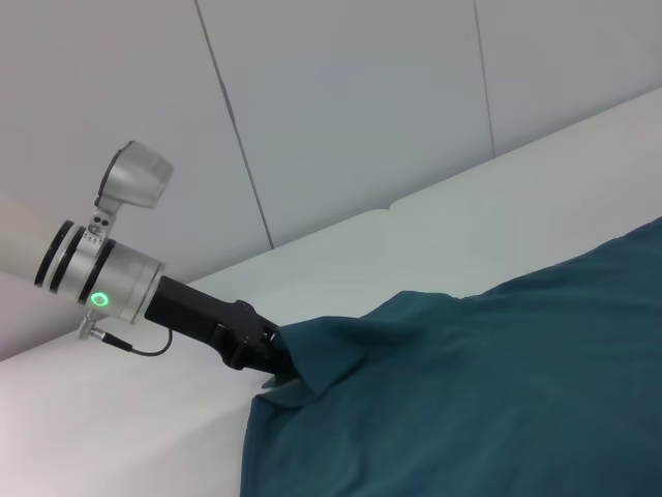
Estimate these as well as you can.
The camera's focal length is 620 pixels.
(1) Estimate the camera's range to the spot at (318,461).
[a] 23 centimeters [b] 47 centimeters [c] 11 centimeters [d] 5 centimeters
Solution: b
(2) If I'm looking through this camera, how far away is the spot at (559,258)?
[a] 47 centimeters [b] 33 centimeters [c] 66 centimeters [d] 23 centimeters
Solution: c
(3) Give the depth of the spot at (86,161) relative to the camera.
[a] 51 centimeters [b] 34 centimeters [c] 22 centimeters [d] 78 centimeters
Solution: d
